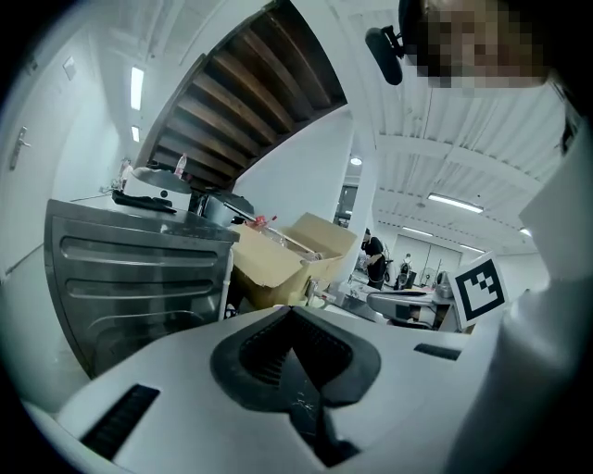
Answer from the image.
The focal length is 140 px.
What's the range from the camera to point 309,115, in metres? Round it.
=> 1.36 metres.
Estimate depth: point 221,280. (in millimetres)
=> 431 millimetres.
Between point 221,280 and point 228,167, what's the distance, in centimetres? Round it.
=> 206 centimetres.
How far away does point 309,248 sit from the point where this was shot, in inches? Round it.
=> 46 inches.
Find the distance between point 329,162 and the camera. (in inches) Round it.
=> 55 inches.
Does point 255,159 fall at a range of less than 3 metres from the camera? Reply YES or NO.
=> YES.
